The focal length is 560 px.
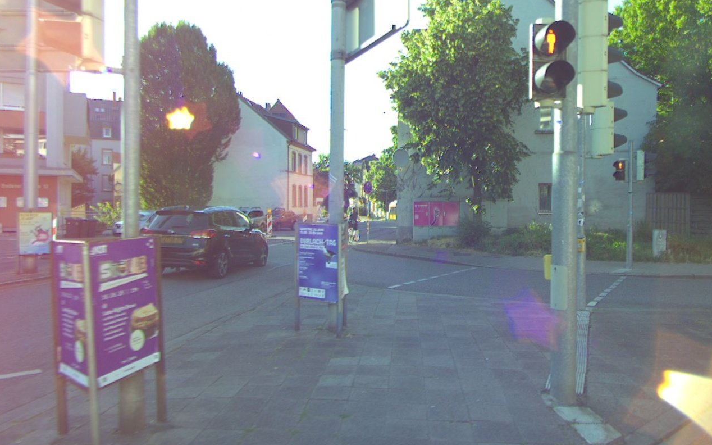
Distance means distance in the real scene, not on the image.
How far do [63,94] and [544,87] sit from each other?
40.8 metres

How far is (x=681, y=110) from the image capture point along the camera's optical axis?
21.8 m

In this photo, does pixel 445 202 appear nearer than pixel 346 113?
No

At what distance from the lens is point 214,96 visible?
43.3 m

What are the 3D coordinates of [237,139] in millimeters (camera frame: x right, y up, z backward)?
(-10981, 7378, -51798)

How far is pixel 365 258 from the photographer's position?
18138 millimetres

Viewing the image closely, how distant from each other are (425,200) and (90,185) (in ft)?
176

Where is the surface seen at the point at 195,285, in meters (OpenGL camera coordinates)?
(-3.18, -1.20, -11.14)

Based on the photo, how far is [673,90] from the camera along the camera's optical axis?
26.5 m

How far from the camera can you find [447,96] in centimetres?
1708

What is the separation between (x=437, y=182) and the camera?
22.4 m

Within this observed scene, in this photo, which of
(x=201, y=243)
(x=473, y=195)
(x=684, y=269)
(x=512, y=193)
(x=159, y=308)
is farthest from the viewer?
(x=473, y=195)

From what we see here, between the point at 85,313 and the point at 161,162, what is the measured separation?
37876 mm

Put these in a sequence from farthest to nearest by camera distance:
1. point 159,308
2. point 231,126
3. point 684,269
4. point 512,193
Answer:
point 231,126
point 512,193
point 684,269
point 159,308

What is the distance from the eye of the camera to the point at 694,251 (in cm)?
1600

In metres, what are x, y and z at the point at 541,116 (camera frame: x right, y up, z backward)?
(7.91, 4.38, -23.58)

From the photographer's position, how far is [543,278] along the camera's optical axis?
41.1 ft

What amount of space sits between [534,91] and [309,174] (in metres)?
55.4

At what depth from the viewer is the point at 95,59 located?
3579 millimetres

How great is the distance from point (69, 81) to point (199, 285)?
134 feet

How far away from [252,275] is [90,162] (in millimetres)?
61183

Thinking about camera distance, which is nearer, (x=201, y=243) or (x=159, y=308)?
(x=159, y=308)
